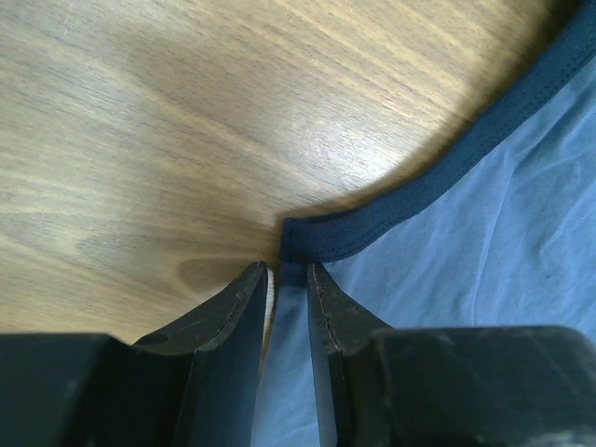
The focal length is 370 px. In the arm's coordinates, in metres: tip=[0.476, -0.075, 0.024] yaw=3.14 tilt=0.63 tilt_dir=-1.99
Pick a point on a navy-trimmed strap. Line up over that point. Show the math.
Navy-trimmed strap: pixel (328, 237)
Spot straight below the gripper: (284, 264)
Error right in the image ≈ 0.019 m
Error up in the image ≈ 0.010 m
Image right, in the arm's axes = (cos(yaw), sin(yaw)) = (cos(3.14), sin(3.14)) = (-1.000, 0.002)
Image up, in the arm's axes = (-sin(yaw), cos(yaw)) = (-0.002, -1.000)
Move = error right · image right + error up · image up = 0.019 · (-1.000, 0.002) + 0.010 · (-0.002, -1.000) = (-0.019, -0.010) m
Goal = tip + move = (0.476, -0.075) + (-0.019, -0.010) = (0.457, -0.085) m
Length of the move = √((-0.019)² + (-0.010)²) = 0.021 m
Lined up already (within 0.02 m)? 0.021 ≥ 0.02, so no
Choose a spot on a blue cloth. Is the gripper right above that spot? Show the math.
Blue cloth: pixel (487, 246)
Spot straight below the gripper: (284, 264)
Error right in the image ≈ 0.105 m
Error up in the image ≈ -0.005 m, after correcting for the viewing angle (in raw pixels, the point is above the landing spot)
Image right, in the arm's axes = (cos(yaw), sin(yaw)) = (cos(3.14), sin(3.14)) = (-1.000, 0.002)
Image up, in the arm's axes = (-sin(yaw), cos(yaw)) = (-0.002, -1.000)
Move = error right · image right + error up · image up = 0.105 · (-1.000, 0.002) + (-0.005) · (-0.002, -1.000) = (-0.105, 0.005) m
Goal = tip + move = (0.476, -0.075) + (-0.105, 0.005) = (0.371, -0.070) m
Length of the move = √((-0.105)² + 0.005²) = 0.105 m
Lined up (within 0.02 m)? 0.105 ≥ 0.02, so no
